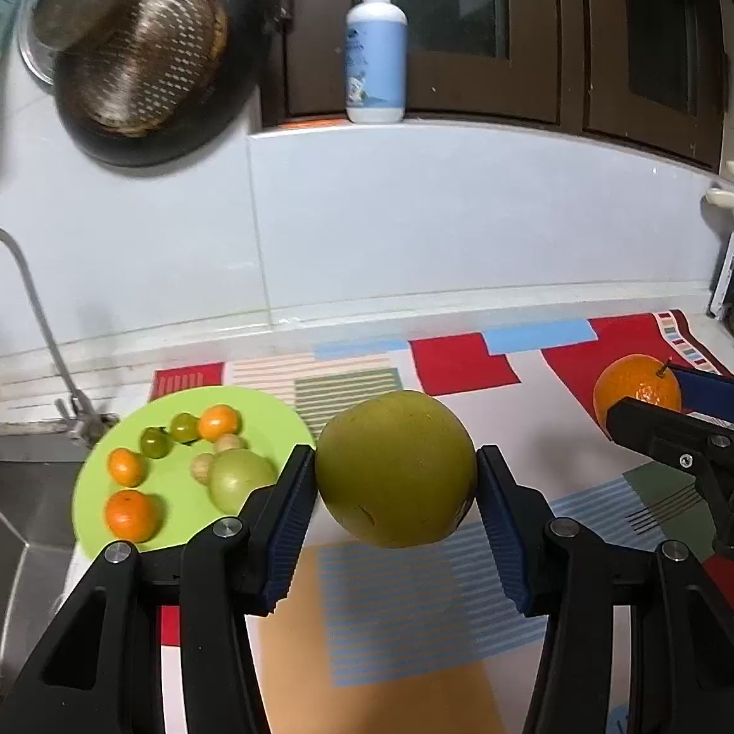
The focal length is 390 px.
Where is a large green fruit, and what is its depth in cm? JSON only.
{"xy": [395, 469], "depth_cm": 9.9}
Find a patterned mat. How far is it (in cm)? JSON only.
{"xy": [400, 615], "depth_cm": 20.0}
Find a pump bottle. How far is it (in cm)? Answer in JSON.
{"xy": [376, 51], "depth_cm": 28.8}
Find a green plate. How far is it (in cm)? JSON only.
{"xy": [172, 513], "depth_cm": 24.8}
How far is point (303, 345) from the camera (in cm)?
42.2
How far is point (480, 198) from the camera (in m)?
0.388
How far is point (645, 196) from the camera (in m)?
0.418
